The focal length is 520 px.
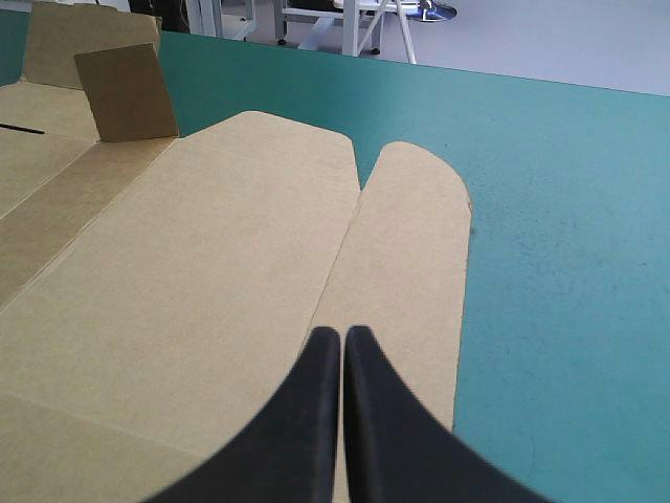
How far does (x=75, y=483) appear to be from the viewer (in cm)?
25.7

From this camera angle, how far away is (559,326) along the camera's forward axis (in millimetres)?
357

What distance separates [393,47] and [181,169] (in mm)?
2482

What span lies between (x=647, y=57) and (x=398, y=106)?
2.545 m

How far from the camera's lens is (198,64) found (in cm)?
68.9

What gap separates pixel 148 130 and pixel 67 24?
0.595ft

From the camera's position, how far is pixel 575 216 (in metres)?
0.458

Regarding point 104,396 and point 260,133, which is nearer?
point 104,396

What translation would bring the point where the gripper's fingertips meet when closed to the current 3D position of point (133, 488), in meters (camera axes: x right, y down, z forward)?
(-0.100, 0.096, 0.134)

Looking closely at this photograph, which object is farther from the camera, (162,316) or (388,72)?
(388,72)

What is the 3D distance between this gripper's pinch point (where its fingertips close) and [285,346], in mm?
213

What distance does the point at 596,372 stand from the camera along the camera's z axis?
0.329 metres

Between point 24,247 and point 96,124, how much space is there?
0.161 m

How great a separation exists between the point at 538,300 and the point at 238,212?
24.3cm

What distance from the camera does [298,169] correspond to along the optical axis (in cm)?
48.8

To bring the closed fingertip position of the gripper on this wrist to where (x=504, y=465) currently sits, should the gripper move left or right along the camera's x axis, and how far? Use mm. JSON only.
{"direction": "right", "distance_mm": 89}

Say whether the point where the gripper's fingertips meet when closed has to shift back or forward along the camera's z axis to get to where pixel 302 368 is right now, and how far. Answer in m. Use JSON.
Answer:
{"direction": "back", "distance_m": 0.025}

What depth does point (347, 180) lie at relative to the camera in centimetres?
47.7

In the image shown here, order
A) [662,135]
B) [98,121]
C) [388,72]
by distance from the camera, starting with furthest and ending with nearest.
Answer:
[388,72]
[662,135]
[98,121]

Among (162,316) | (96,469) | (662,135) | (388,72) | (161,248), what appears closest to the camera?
(96,469)

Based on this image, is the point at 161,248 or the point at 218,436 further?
the point at 161,248

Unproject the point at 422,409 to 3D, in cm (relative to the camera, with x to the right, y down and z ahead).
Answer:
(1.4, 3.0, 8.4)

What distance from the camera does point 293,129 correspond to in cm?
54.9

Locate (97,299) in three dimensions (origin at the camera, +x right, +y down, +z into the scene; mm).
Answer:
(-158, 48, 349)

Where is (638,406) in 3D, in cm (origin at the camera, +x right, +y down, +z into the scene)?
(18.2, 10.7, 31.2)

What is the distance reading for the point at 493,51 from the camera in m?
2.632

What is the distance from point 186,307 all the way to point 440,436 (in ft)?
0.971
